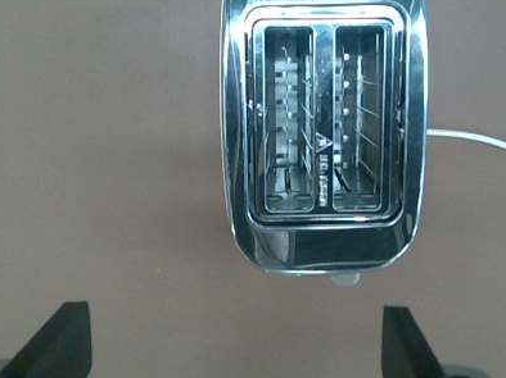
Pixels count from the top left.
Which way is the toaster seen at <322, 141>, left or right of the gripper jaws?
Right for the toaster seen at <322, 141>.
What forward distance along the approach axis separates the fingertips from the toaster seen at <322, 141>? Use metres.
The toaster seen at <322, 141>: 0.219 metres.
